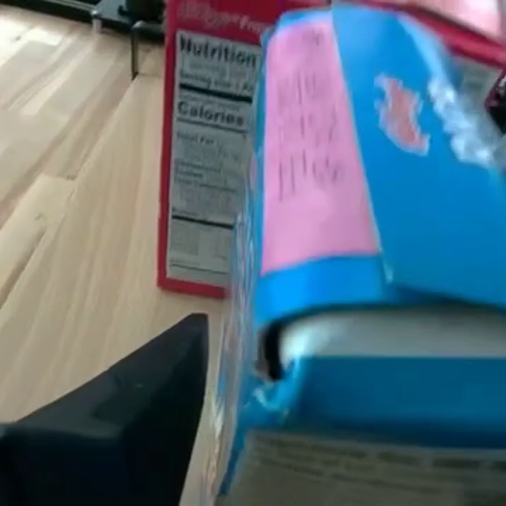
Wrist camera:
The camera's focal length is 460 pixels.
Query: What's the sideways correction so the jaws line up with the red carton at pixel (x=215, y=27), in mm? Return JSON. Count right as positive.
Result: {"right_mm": -23}
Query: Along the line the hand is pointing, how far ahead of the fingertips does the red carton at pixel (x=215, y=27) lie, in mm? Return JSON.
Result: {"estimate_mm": 36}
